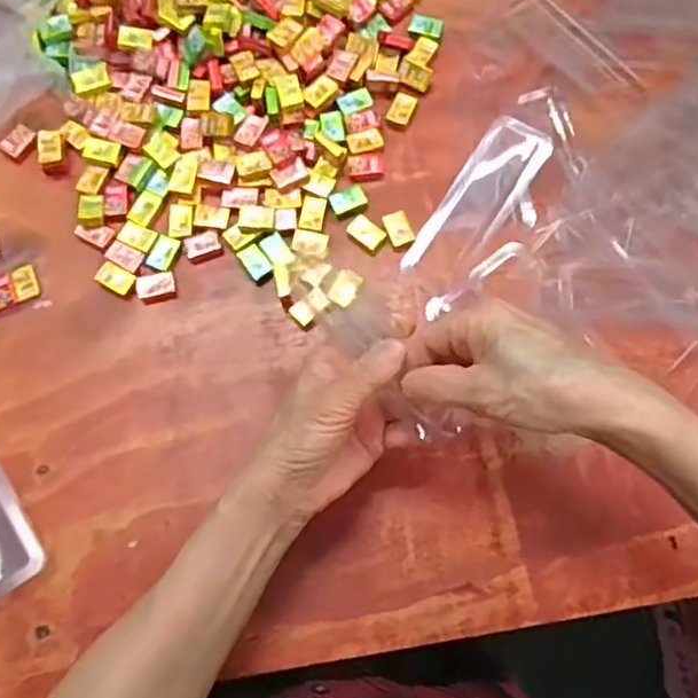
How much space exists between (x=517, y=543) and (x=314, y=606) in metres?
0.14

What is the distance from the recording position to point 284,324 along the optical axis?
1.510ft

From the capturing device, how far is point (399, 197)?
490 mm

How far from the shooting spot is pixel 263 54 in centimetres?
50.2

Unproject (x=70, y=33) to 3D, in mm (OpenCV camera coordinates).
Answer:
(-217, -246, 529)

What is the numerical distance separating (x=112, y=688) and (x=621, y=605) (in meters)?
0.30

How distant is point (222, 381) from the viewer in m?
0.45

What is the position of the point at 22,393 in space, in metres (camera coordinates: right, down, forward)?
(-0.222, 0.031, 0.452)

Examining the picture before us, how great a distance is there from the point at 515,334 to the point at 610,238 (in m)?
0.20

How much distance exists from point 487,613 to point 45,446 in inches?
12.19

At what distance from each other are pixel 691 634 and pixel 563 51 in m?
0.74

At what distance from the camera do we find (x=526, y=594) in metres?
0.41

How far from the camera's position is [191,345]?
46.2 cm

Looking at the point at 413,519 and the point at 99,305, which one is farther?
the point at 99,305

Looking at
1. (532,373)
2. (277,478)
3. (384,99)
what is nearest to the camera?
(532,373)

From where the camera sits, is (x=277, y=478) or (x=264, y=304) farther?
(x=264, y=304)

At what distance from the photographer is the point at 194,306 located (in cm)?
47.0

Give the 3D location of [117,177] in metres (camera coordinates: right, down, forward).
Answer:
(-0.169, -0.125, 0.491)

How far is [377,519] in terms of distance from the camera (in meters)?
0.42

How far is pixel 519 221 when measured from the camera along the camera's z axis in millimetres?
468

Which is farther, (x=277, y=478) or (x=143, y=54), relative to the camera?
(x=143, y=54)

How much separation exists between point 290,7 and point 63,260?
25.2 centimetres

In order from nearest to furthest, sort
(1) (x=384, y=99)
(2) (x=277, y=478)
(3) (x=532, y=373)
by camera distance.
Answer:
(3) (x=532, y=373) → (2) (x=277, y=478) → (1) (x=384, y=99)
